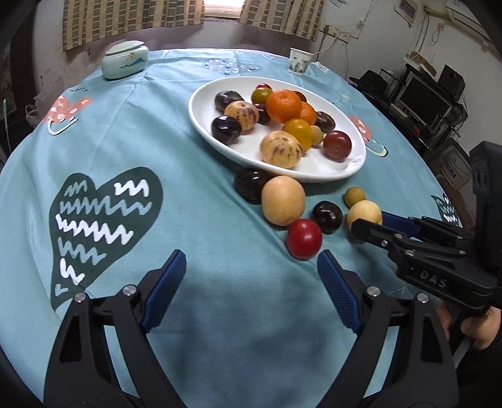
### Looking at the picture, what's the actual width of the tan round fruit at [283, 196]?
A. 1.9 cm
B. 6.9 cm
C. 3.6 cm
C.

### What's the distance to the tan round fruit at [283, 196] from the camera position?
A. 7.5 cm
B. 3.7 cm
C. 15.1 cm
C.

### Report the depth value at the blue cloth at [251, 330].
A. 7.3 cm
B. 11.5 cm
B.

